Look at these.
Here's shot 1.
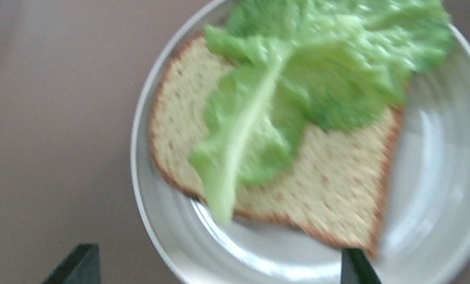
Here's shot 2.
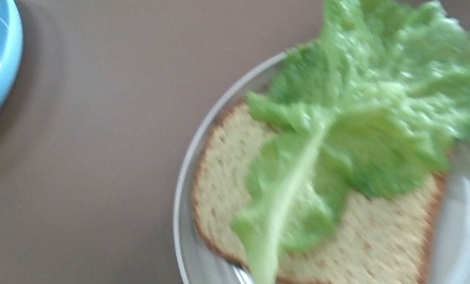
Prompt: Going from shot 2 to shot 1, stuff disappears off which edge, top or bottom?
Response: top

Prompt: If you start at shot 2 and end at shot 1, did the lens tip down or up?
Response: down

